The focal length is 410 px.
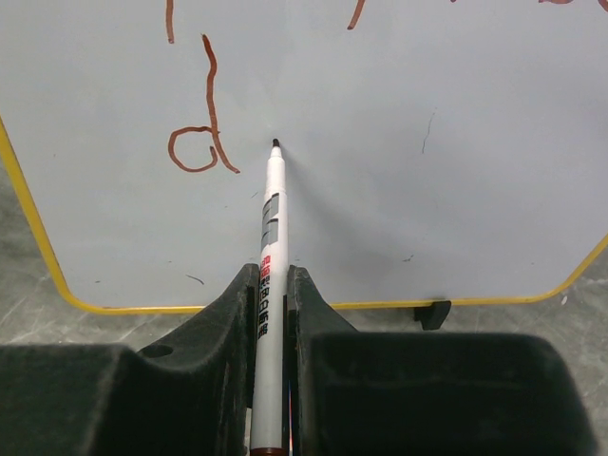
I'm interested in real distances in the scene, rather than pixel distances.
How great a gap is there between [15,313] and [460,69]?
0.301m

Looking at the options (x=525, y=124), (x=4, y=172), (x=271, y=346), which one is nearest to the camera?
(x=271, y=346)

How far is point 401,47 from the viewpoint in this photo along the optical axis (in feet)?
0.549

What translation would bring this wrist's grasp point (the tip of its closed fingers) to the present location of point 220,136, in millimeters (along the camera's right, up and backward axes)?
(-28, 59, -36)

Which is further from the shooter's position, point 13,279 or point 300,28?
point 13,279

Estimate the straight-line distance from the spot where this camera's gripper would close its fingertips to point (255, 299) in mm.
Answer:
28

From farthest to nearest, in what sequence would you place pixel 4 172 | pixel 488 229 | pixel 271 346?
pixel 4 172, pixel 488 229, pixel 271 346

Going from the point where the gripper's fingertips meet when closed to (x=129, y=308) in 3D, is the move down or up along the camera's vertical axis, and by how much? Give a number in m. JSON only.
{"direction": "down", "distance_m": 0.033}

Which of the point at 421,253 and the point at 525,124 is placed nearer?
the point at 525,124

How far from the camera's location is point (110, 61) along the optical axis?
155mm

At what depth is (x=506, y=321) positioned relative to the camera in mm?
346

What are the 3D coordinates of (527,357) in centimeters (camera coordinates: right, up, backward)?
(1.8, -1.1, -3.4)

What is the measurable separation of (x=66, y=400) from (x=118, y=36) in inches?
6.06

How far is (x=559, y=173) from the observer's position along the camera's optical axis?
0.742ft

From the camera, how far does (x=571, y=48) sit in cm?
17.7

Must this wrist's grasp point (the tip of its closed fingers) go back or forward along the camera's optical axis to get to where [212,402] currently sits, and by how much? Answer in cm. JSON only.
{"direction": "back", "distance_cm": 8.8}

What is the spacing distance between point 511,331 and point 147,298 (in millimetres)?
288

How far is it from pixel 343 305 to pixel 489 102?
15.9 cm

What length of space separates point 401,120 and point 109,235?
0.524 ft

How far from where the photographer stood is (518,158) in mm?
215

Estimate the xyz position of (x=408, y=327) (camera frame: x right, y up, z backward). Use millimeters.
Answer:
(81, -77, -323)

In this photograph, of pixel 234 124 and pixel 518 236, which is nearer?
pixel 234 124

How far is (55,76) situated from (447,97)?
0.164 m

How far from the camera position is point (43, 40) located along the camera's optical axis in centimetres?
14.7

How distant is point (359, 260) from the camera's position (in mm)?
257

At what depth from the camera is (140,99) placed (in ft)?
0.549

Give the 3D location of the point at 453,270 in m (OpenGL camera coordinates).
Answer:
(0.099, -0.028, -0.276)
